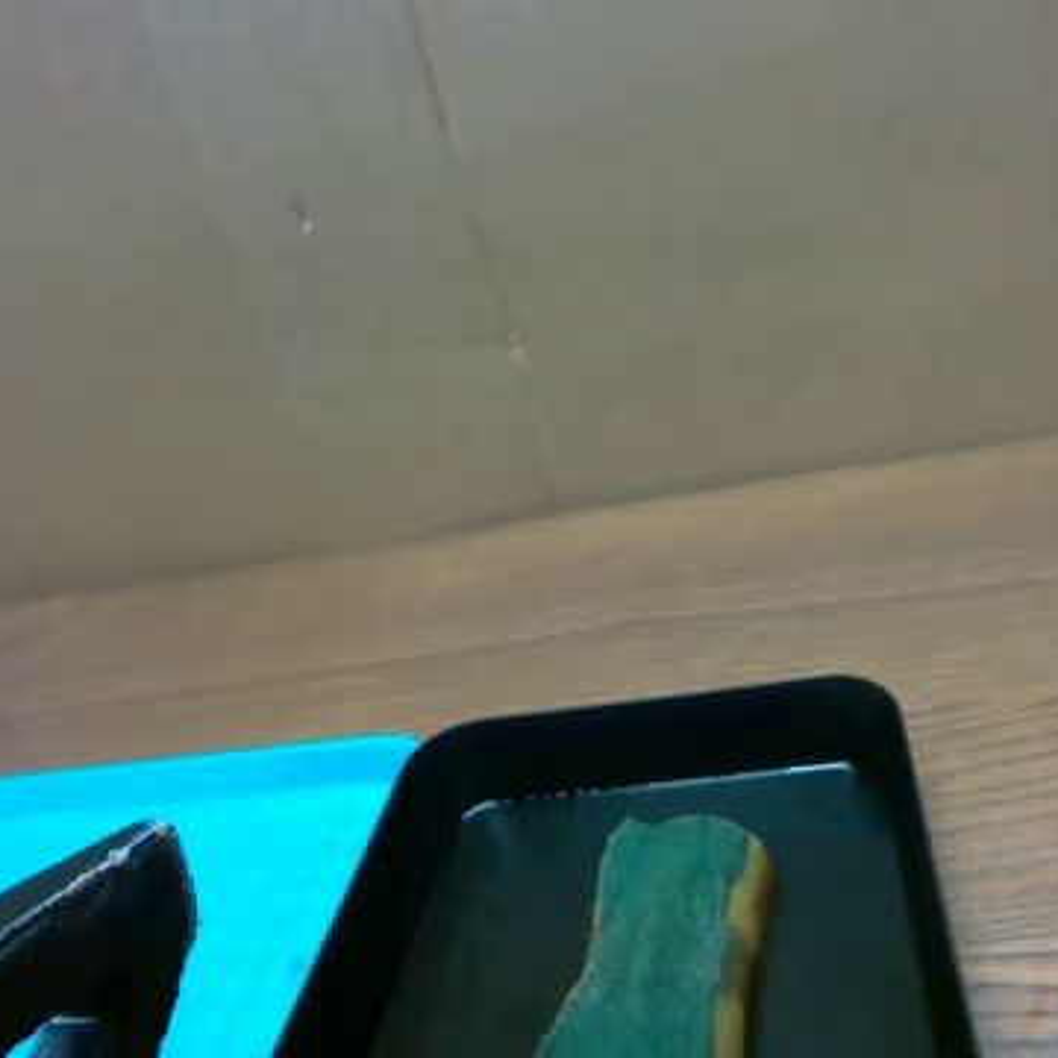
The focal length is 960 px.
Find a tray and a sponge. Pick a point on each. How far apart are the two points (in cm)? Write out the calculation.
Tray: at (451, 959), depth ≈ 32.3 cm
Sponge: at (686, 871), depth ≈ 29.8 cm
Difference in the image plane ≈ 8.8 cm
Depth difference = 32.3 − 29.8 = 2.5 cm
Total distance = √(difference in the image plane² + depth difference²) = √(8.8² + 2.5²) = 9.1 cm
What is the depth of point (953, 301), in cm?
57.0
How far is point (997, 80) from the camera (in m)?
0.512
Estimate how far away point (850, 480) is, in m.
0.604
